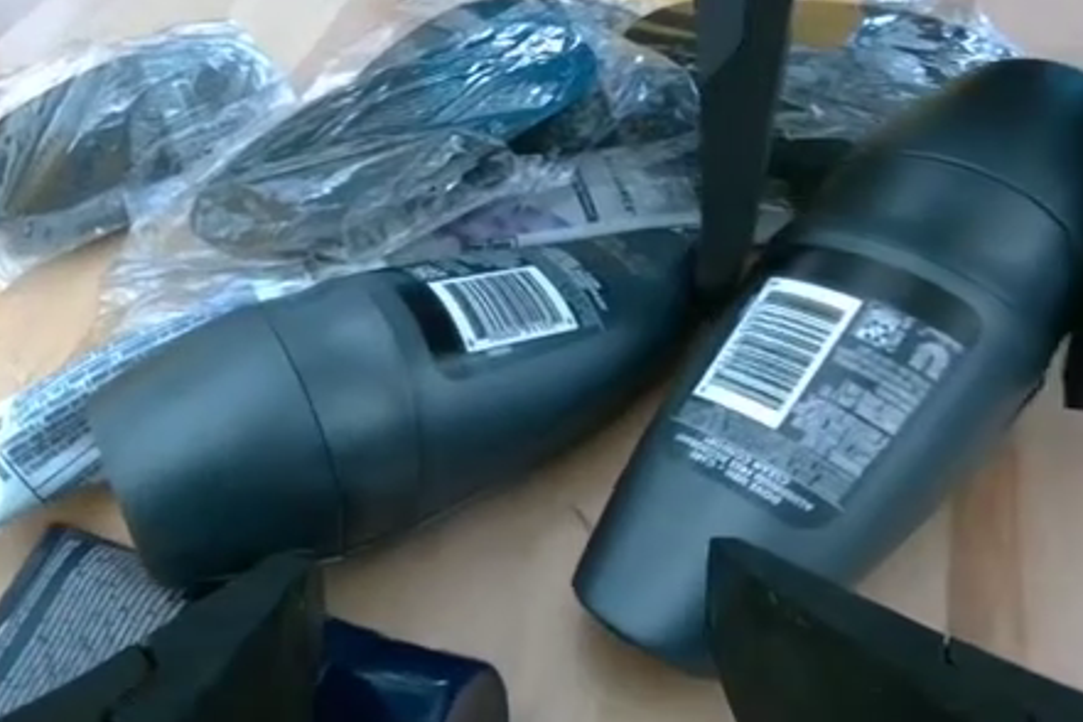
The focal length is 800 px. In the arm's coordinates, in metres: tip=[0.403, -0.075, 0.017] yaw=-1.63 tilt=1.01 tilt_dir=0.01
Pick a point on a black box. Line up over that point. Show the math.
Black box: pixel (50, 627)
Going straight down, the gripper lands at: (517, 643)
Gap right in the picture ≈ -0.079 m
Gap up in the picture ≈ 0.004 m
Picture right, in the arm's axes = (cos(yaw), sin(yaw)) = (cos(-1.63), sin(-1.63)) = (-0.059, -0.998)
Picture up, in the arm's axes = (-sin(yaw), cos(yaw)) = (0.998, -0.059)
Move = gap right × picture right + gap up × picture up = -0.079 × (-0.059, -0.998) + 0.004 × (0.998, -0.059) = (0.009, 0.079) m
Target = tip + move = (0.403, -0.075) + (0.009, 0.079) = (0.412, 0.004) m
Distance to move = √(0.009² + 0.079²) = 0.080 m
Lined up already (within 0.02 m)? 0.080 ≥ 0.02, so no
